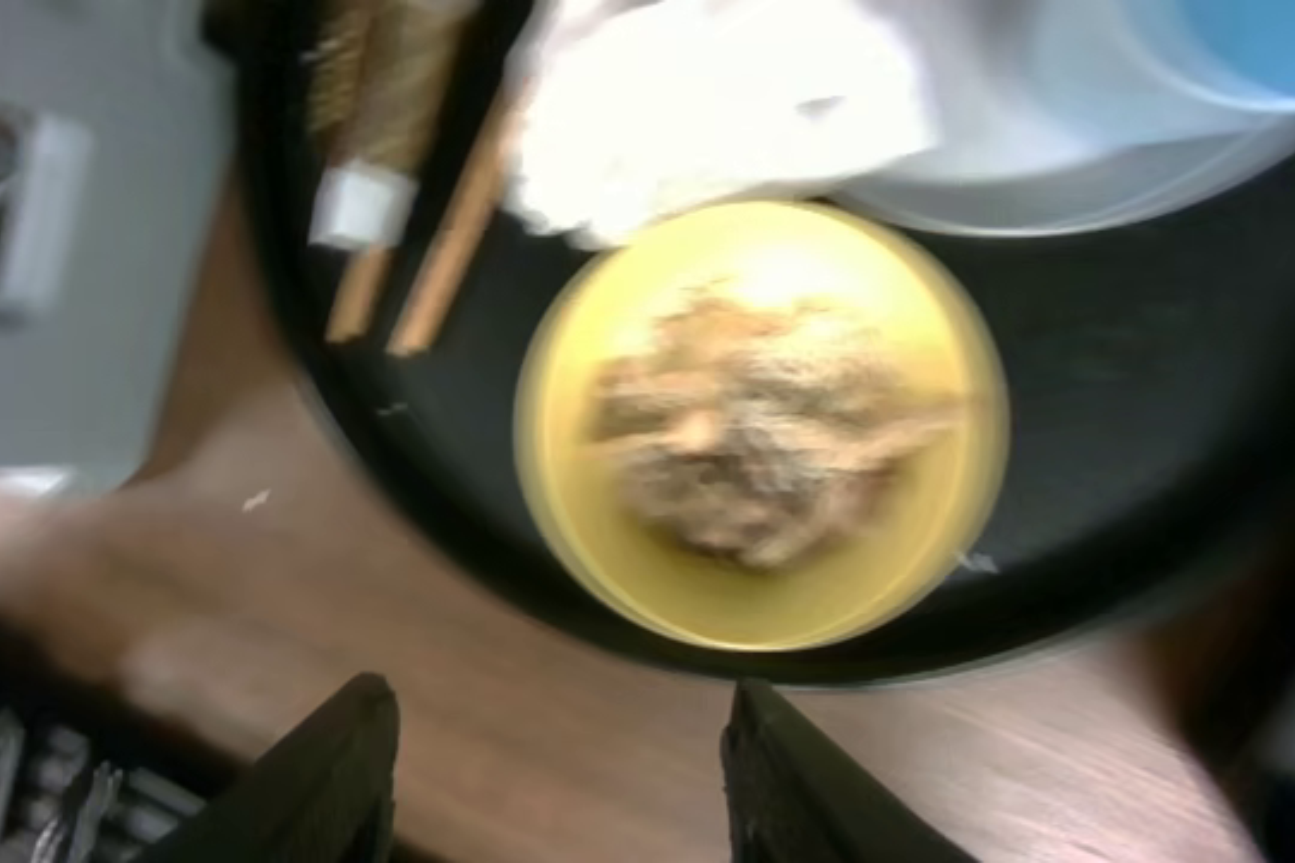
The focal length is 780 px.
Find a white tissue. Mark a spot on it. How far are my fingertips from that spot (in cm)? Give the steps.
Where the fingertips would meet: at (552, 715), depth: about 9.5 cm
White tissue: at (701, 99), depth: about 19.6 cm
Ahead = object depth - fingertip depth = 19.6 - 9.5 = 10.1 cm
Right of the fingertips: about 3.7 cm
Down from the fingertips: about -11.8 cm
Distance = sqrt(ahead^2 + right^2 + down^2) = sqrt(10.1^2 + 3.7^2 + (-11.8)^2) = 16.0 cm
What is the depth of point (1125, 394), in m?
0.228
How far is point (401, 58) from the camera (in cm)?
23.8
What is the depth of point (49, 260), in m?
0.238
